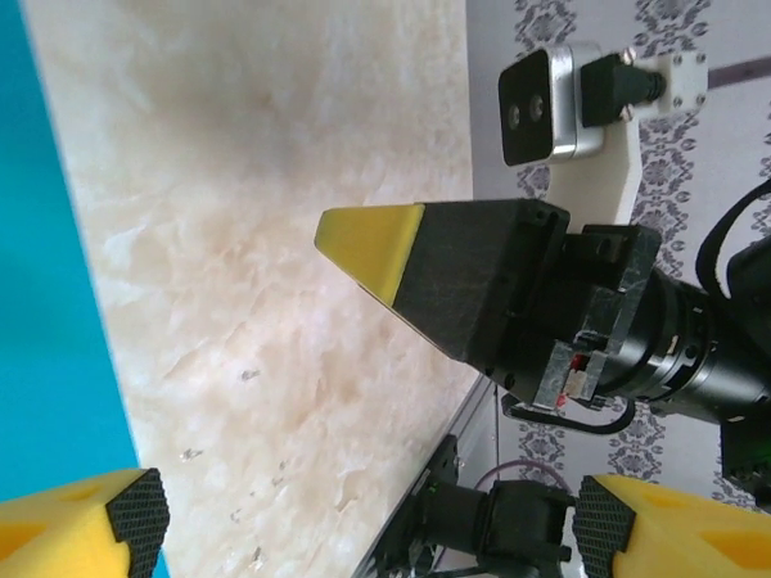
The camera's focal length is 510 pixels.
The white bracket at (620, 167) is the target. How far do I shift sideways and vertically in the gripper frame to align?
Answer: Right 9.1 cm; up 3.9 cm
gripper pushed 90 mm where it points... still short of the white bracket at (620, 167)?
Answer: Yep
